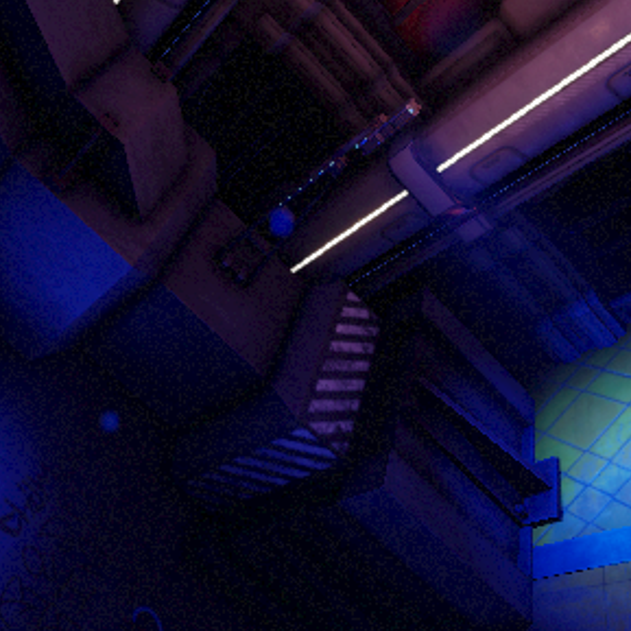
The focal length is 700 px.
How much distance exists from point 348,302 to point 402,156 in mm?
2216

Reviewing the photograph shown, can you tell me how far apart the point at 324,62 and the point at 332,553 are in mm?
6891

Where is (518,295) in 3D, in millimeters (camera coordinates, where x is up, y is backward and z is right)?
(290, -11992, 3101)

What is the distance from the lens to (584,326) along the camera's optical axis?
39.1ft

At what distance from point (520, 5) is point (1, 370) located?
838 centimetres

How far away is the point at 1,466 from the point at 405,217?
22.0ft

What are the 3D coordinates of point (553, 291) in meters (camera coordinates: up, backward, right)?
(0.35, -11.84, 3.57)

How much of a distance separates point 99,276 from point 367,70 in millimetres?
4929

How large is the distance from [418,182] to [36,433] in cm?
640

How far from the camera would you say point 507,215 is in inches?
438

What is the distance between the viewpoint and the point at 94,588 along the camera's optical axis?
9.05 m

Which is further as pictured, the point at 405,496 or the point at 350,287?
the point at 350,287

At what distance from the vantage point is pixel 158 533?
10.2 m

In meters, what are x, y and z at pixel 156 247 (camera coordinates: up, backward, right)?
(0.82, -8.28, -1.96)

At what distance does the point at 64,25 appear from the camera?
24.0 feet

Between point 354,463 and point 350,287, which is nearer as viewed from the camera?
point 354,463

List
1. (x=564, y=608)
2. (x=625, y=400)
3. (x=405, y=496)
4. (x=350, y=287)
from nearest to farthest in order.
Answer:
(x=405, y=496) → (x=564, y=608) → (x=625, y=400) → (x=350, y=287)

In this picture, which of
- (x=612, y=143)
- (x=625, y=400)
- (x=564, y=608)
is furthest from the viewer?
(x=625, y=400)

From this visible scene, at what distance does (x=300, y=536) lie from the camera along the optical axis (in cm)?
938

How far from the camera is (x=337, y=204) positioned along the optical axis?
10.9 meters

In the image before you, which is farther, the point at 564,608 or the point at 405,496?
the point at 564,608

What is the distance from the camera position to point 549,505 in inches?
403

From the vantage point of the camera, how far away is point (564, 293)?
11.8m
